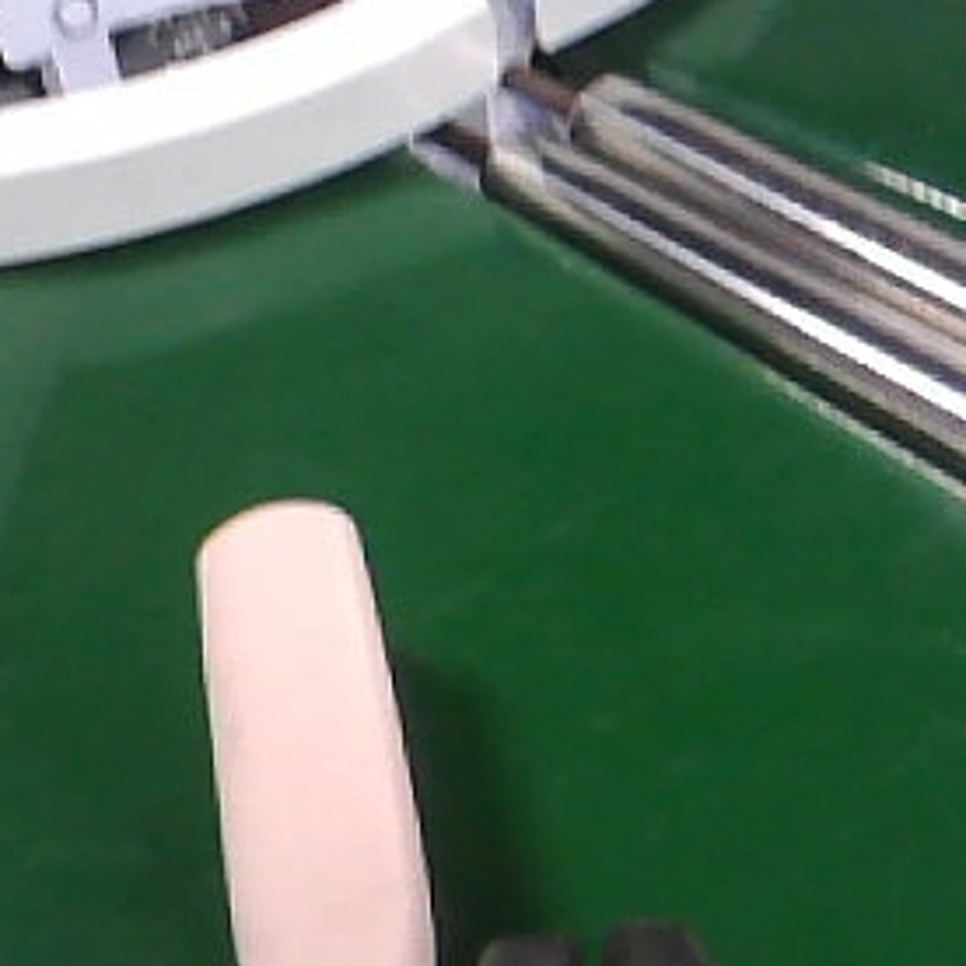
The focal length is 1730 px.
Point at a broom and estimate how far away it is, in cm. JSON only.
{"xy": [316, 785], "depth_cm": 33.8}
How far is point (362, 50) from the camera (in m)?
0.579
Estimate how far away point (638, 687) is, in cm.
42.5
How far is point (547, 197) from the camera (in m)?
0.581
